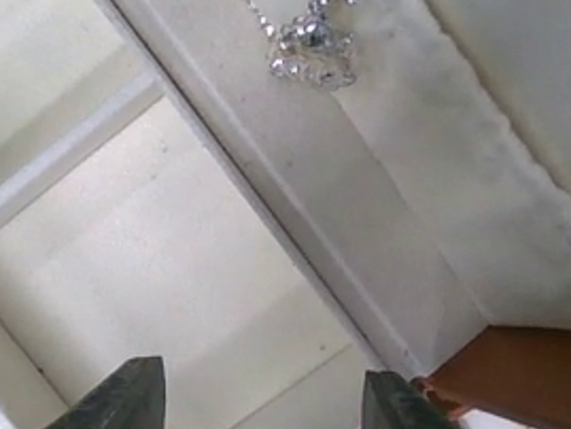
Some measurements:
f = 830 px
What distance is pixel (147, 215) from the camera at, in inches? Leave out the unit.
8.7
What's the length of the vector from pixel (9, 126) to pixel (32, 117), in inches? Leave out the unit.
0.3
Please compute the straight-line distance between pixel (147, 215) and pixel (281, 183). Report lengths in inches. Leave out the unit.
2.4
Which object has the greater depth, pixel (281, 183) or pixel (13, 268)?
pixel (13, 268)
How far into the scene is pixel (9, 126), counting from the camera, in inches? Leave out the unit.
8.6
